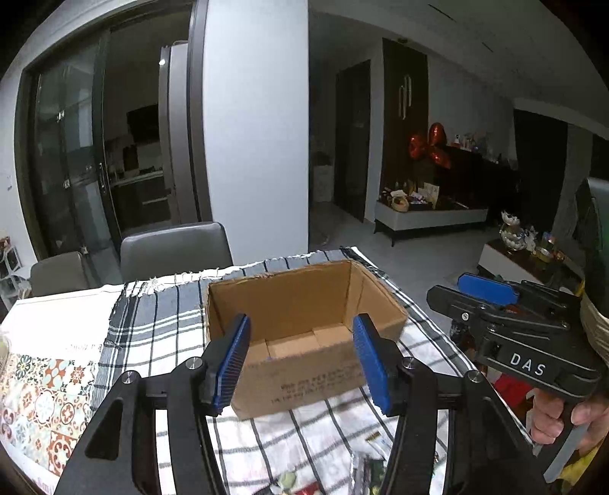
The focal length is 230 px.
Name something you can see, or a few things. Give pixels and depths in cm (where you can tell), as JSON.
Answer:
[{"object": "black-and-white checked cloth", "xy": [160, 328], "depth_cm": 42.3}, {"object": "patterned mat", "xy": [42, 400]}, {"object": "open cardboard box", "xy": [282, 301], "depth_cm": 36.5}]

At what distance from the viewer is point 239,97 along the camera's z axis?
3.298 feet

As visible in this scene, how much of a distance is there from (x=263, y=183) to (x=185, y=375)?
52.33 inches

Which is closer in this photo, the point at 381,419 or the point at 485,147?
the point at 381,419

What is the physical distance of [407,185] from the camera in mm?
2376

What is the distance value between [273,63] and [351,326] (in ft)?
4.390

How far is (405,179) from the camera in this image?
7.793ft

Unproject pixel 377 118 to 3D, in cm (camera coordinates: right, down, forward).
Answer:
(83.2, -153.2, 212.9)

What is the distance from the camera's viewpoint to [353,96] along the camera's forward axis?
2451mm

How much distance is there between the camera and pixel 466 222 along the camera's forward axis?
2.568 metres

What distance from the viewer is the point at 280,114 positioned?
3.677ft

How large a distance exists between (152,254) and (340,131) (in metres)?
3.162

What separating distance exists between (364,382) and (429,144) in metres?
2.750

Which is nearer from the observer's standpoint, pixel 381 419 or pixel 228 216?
pixel 381 419

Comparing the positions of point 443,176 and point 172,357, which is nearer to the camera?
point 172,357

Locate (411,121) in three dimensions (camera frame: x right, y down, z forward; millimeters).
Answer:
(1206, -1504, 2039)

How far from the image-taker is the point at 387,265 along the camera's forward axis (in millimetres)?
2020

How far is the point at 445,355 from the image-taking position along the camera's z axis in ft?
1.165
